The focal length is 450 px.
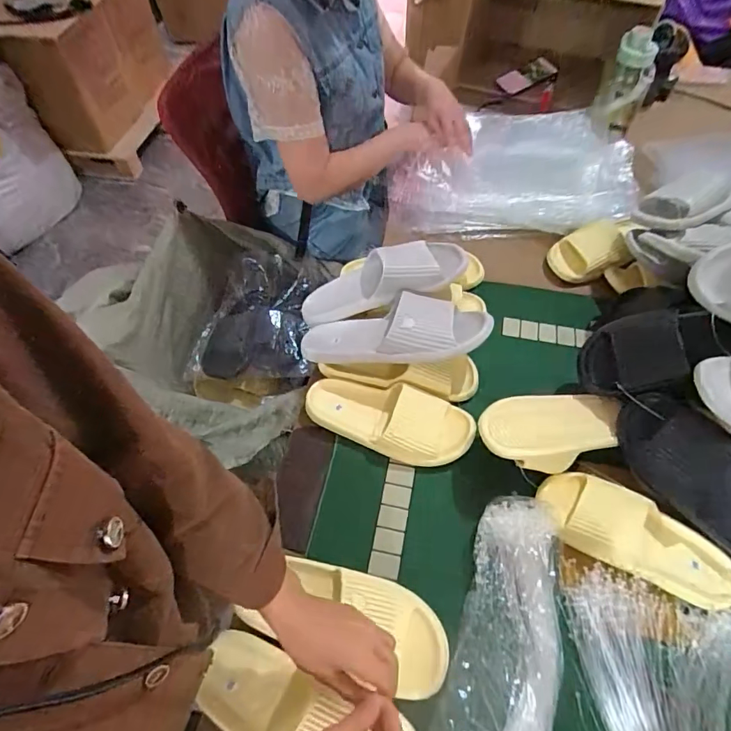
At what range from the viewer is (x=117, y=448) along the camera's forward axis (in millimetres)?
295

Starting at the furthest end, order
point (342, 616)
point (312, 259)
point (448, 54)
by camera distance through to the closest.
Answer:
point (448, 54), point (312, 259), point (342, 616)

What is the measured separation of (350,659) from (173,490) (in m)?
0.24

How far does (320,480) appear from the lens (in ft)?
2.23

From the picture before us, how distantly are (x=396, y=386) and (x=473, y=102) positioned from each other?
100.3 centimetres

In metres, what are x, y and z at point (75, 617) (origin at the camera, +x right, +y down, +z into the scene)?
(-0.157, 0.136, 0.243)

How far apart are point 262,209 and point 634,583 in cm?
105.8

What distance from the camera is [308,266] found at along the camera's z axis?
1123mm

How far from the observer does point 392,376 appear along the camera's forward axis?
0.71m

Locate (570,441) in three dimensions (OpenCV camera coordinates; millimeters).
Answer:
(279, 103, 614)

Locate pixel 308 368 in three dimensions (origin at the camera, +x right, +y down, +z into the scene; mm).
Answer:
(-118, 6, 943)

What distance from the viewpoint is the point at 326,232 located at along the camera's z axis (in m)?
1.14

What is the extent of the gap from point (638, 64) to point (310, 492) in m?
1.16

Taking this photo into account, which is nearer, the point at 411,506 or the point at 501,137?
the point at 411,506

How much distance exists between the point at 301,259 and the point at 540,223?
55.2 centimetres

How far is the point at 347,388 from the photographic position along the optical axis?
2.338 ft

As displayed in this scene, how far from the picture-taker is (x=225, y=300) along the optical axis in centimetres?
107.4

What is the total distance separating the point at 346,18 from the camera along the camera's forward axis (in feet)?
2.97

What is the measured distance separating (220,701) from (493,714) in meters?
0.31

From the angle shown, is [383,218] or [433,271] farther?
[383,218]

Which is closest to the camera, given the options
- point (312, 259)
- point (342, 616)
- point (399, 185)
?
point (342, 616)

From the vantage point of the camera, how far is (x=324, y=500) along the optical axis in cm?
67.2

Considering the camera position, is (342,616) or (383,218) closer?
(342,616)
